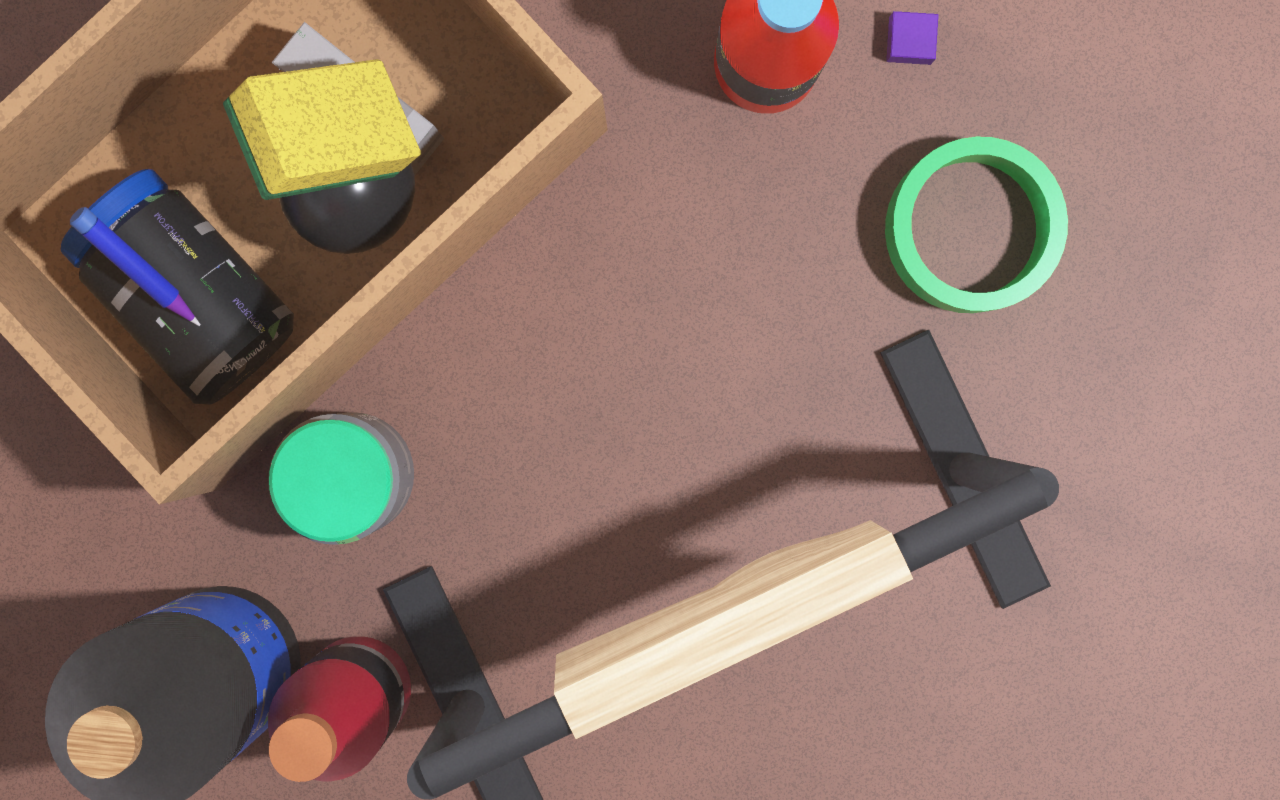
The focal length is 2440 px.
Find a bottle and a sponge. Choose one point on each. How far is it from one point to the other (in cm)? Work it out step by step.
Bottle: pixel (337, 710), depth ≈ 120.5 cm
Sponge: pixel (321, 128), depth ≈ 120.4 cm
Gap in the image plane ≈ 28.8 cm
Depth gap = 120.5 - 120.4 = 0.1 cm
Straight-line distance = sqrt(gap in the image plane^2 + depth gap^2) = sqrt(28.8^2 + 0.1^2) = 28.8 cm
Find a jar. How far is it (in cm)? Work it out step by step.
Pixel: (200, 280)
Edge pixels: (97, 200), (254, 370)
Apparent size = sqrt((254 - 97)^2 + (370 - 200)^2) = 231 px
Physical size ≈ 12.4 cm
Distance = focal length * physical size / apparent size = 2440 * 12.4 / 231 = 131.0 cm
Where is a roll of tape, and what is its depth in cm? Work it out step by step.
Pixel: (1039, 198)
Edge pixels: (889, 254), (1062, 196)
Apparent size = sqrt((1062 - 889)^2 + (254 - 196)^2) = 182 px
Physical size ≈ 9.9 cm
Distance = focal length * physical size / apparent size = 2440 * 9.9 / 182 = 132.7 cm
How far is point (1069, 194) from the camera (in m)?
1.381
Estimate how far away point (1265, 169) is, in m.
1.380
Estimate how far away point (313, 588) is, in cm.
138.3
